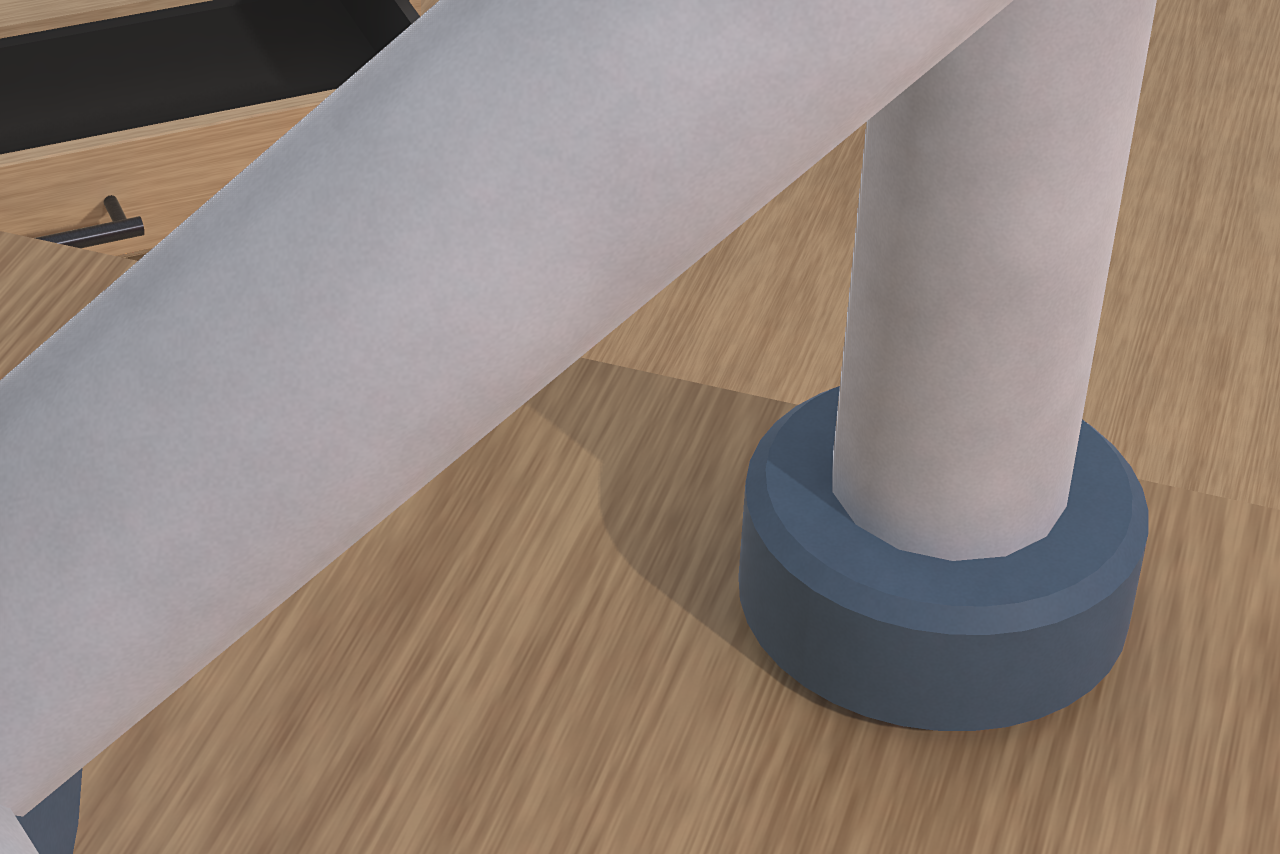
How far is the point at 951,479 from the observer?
502 mm

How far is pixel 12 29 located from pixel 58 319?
36.15 inches

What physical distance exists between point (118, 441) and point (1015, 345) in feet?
0.665

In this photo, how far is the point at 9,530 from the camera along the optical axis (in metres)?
0.340

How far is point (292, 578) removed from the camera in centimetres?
35.4

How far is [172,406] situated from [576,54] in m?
0.071

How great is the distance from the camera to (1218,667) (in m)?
0.544

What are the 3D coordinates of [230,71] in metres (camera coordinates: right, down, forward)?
(-0.260, -0.226, 1.617)

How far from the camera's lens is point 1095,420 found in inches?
76.26

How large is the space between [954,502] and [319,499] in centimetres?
19.5

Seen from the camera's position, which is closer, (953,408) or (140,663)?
(140,663)

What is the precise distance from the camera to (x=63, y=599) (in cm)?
34.1

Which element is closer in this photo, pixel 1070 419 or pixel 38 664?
pixel 38 664

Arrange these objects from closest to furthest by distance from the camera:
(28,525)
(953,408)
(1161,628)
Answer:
(28,525) → (953,408) → (1161,628)

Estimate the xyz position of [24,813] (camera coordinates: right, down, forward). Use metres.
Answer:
(-0.090, 0.056, 0.371)

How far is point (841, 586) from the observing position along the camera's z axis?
510 mm

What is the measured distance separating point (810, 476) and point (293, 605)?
11.5cm

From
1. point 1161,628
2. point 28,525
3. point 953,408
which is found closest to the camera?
point 28,525

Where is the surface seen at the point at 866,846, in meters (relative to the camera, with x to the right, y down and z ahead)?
(0.045, 0.083, 0.501)

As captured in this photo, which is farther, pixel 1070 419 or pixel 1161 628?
pixel 1161 628

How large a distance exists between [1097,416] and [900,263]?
1.492m

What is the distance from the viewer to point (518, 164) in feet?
1.071

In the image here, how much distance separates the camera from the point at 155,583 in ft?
1.123
